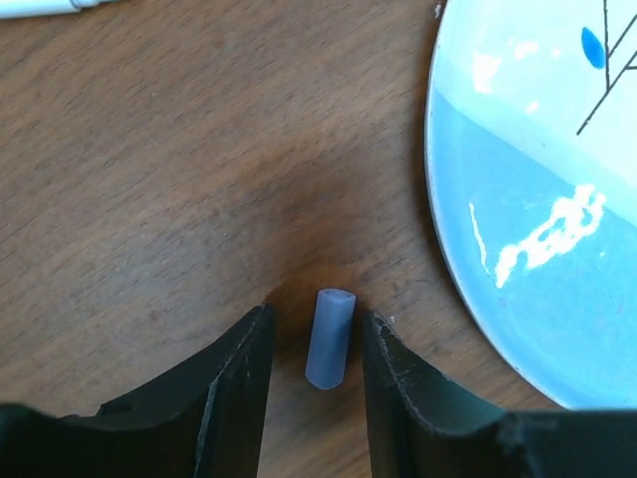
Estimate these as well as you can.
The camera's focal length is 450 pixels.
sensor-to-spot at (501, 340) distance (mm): 138
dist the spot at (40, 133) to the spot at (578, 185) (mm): 168
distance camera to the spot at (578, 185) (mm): 136
